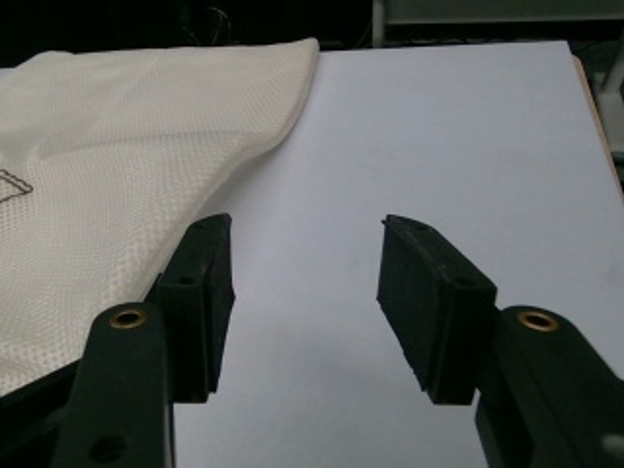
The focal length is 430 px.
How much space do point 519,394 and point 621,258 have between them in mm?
187

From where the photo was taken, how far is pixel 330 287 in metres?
0.211

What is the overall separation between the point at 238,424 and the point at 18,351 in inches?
4.46

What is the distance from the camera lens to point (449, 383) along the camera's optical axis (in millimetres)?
82

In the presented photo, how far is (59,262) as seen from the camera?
9.37 inches

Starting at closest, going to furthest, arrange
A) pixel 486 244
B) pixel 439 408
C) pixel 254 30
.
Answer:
pixel 439 408, pixel 486 244, pixel 254 30

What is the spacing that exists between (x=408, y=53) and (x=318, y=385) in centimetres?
30.9

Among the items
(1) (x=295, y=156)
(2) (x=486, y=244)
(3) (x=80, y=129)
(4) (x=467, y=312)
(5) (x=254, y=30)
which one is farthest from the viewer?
(5) (x=254, y=30)

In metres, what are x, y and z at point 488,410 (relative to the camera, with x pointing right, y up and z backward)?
(0.030, -0.030, -0.075)

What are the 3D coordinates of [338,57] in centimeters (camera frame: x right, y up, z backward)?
(2.3, 15.9, -38.5)

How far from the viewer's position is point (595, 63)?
1.518 metres

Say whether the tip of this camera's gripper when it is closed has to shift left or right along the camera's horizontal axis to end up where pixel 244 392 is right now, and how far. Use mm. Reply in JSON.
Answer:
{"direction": "left", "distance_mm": 26}

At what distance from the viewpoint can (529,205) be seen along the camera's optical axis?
0.239 meters

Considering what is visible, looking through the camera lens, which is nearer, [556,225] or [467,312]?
[467,312]

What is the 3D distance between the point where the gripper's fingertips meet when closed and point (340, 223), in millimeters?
131

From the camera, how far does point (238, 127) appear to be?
0.318m

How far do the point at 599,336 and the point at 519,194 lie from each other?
0.089 m

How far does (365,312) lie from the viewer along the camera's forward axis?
200mm

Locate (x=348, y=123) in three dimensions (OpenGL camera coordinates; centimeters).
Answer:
(2.5, 8.0, -31.0)

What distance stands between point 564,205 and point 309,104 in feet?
0.621

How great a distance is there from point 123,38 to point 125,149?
1.308m

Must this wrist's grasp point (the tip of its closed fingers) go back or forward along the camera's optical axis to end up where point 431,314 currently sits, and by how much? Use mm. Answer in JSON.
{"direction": "back", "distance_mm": 32}

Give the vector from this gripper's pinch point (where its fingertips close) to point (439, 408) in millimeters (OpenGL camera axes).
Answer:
(51, -61, -55)

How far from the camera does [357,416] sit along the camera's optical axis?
167 millimetres

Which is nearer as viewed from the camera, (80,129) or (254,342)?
(254,342)

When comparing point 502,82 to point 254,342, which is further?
point 502,82

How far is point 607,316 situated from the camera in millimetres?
190
